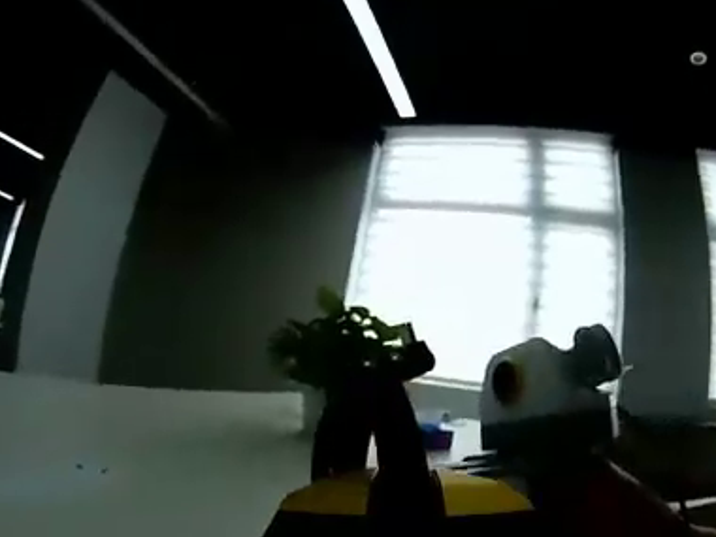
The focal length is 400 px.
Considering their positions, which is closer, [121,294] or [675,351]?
[675,351]

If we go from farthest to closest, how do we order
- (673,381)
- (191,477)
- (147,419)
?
(673,381) → (147,419) → (191,477)

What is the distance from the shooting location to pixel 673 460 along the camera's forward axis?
4.847 ft

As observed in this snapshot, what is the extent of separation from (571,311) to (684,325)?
28.78 inches

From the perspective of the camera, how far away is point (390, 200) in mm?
2639

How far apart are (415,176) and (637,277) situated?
1.574 meters

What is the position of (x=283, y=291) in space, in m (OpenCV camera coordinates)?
(-0.494, 0.147, 2.615)

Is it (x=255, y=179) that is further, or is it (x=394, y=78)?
(x=255, y=179)

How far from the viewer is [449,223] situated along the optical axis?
8.037 ft

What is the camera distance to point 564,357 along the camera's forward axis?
19.9 centimetres

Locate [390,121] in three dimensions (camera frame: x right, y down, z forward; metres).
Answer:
(0.221, -1.055, 2.722)

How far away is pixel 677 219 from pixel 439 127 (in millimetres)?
1718

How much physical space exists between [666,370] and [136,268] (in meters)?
3.945

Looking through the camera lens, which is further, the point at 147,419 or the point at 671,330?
the point at 671,330

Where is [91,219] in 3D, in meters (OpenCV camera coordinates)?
(-2.042, -0.393, 2.537)

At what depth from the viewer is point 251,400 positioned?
1.233m

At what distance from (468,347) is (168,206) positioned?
2.739 metres

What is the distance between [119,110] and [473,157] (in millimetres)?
2724

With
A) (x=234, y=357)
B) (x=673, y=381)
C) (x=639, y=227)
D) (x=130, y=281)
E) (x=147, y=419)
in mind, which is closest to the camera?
(x=147, y=419)

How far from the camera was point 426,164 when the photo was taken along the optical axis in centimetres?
262.6

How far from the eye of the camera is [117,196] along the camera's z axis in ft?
9.030

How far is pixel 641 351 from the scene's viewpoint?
5.849ft

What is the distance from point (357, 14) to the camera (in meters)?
1.652
